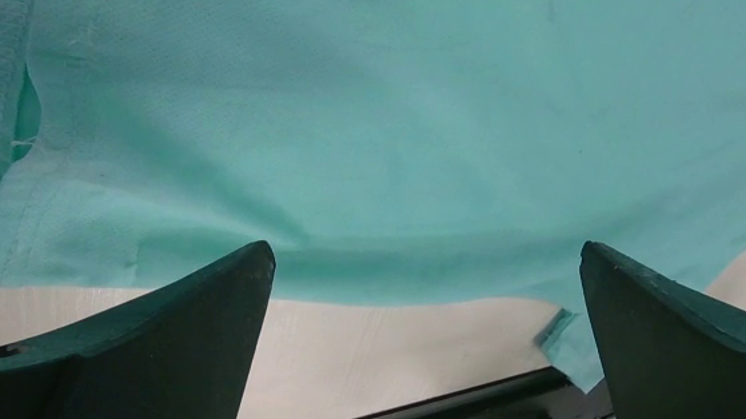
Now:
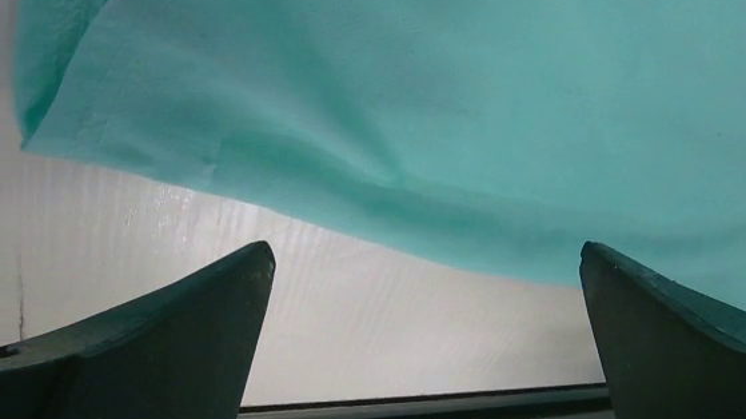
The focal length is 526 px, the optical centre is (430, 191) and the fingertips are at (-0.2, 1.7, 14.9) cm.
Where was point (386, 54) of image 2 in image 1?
[269, 148]
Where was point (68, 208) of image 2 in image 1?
[10, 323]
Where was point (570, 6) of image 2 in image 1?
[422, 81]
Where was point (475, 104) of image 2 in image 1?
[360, 170]
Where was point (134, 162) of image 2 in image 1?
[63, 276]
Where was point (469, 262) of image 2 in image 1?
[383, 297]
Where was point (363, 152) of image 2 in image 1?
[266, 227]
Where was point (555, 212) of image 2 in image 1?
[452, 241]
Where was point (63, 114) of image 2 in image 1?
out of view
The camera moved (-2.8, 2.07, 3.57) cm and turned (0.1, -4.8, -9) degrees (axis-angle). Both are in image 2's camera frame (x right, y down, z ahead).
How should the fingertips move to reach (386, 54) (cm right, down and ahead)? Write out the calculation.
Match in image 1: (269, 148)
Lens distortion: small
Corrected for the turn = (269, 148) rotated by (-0.1, 4.8, 9) degrees = (324, 129)
Disparity in y = 129 − 54 = 75 px
Pixels from centre = 129 − 191 = -62 px
Depth = (focal length × move down − pixels from centre × move ahead) / disparity = (526 × 2.07 − (-62) × 3.57) / 75 = (1088.82 − (-221.34)) / 75 = 1310.16 / 75 = 17.5 cm
Right of the camera = (x − centre x) × depth / focal length = (386 − 430) × 17.5 / 526 = -1.5 cm
Down from the camera = (y − centre y) × depth / focal length = (54 − 191) × 17.5 / 526 = -4.6 cm
From the fingertips = (right, down, depth) − fingertips = (-1.5, -4.6, 17.5) − (-0.2, 1.7, 14.9) = (-1.3, -6.3, 2.6) cm
Between the fingers? no
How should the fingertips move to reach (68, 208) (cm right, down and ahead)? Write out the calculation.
Match in image 1: (10, 323)
Lens distortion: small
Corrected for the turn = (10, 323) rotated by (-0.1, 4.8, 9) degrees = (63, 256)
Disparity in y = 256 − 208 = 48 px
Pixels from centre = 256 − 191 = 65 px
Depth = (focal length × move down − pixels from centre × move ahead) / disparity = (526 × 2.07 − 65 × 3.57) / 48 = (1088.82 − 232.05) / 48 = 856.77 / 48 = 17.8 cm
Right of the camera ≈ -12.4 cm
Down from the camera ≈ 0.6 cm
From the fingertips = (right, down, depth) − fingertips = (-12.4, 0.6, 17.8) − (-0.2, 1.7, 14.9) = (-12.2, -1.1, 2.9) cm
Between the fingers? no
